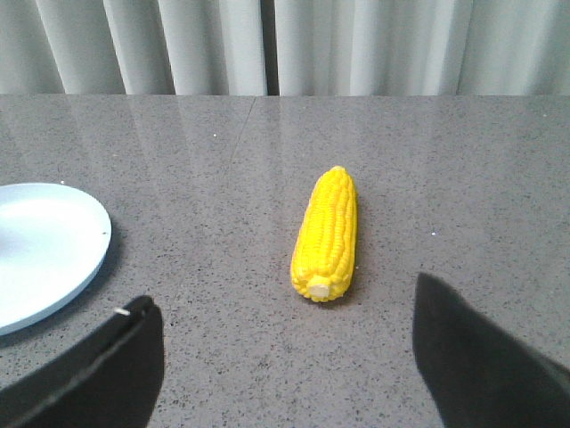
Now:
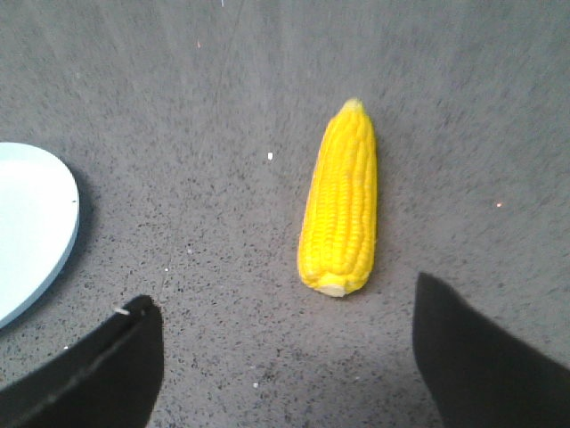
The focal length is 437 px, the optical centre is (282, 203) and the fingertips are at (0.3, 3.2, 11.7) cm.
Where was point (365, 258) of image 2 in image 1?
[346, 263]
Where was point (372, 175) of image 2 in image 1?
[352, 211]
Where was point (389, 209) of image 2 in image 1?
[368, 245]
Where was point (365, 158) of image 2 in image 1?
[346, 198]
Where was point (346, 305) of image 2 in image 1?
[332, 312]
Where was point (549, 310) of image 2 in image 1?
[505, 317]
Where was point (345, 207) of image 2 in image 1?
[330, 227]
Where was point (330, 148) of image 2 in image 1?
[318, 192]
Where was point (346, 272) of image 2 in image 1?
[330, 272]
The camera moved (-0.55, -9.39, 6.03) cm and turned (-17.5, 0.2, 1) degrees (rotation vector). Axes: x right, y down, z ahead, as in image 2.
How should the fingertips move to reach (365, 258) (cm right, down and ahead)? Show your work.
In image 1: (346, 263)
Lens distortion: small
Without the rotation = (346, 263) rotated by (17.5, -0.2, -1) degrees = (345, 127)
Shift in y = 127 − 258 = -131 px
Pixels from centre = 127 − 203 = -76 px
Depth = (focal length × move down − pixels from centre × move ahead) ÷ shift = (437 × (-9.39) − (-76) × 6.03) ÷ (-131) = (-4103.43 − (-458.28)) ÷ (-131) = -3645.15 ÷ (-131) = 27.8 cm
Right of the camera = (x − centre x) × depth ÷ focal length = (365 − 282) × 27.8 ÷ 437 = 5.3 cm
Down from the camera = (y − centre y) × depth ÷ focal length = (258 − 203) × 27.8 ÷ 437 = 3.5 cm
From the fingertips = (right, down, depth) − fingertips = (5.3, 3.5, 27.8) − (0.3, 3.2, 11.7) = (5.0, 0.3, 16.1) cm
Would the fingertips close on that exact spot? no
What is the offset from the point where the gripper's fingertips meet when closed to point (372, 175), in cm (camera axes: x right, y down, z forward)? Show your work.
In image 1: (352, 211)
Lens distortion: small
Without the rotation = (352, 211) rotated by (17.5, -0.2, -1) degrees = (352, 73)
Shift in y = 73 − 175 = -102 px
Pixels from centre = 73 − 203 = -130 px
Depth = (focal length × move down − pixels from centre × move ahead) ÷ shift = (437 × (-9.39) − (-130) × 6.03) ÷ (-102) = (-4103.43 − (-783.9)) ÷ (-102) = -3319.53 ÷ (-102) = 32.5 cm
Right of the camera = (x − centre x) × depth ÷ focal length = (372 − 282) × 32.5 ÷ 437 = 6.7 cm
Down from the camera = (y − centre y) × depth ÷ focal length = (175 − 203) × 32.5 ÷ 437 = -2.1 cm
From the fingertips = (right, down, depth) − fingertips = (6.7, -2.1, 32.5) − (0.3, 3.2, 11.7) = (6.4, -5.3, 20.8) cm
Would the fingertips close on that exact spot? no
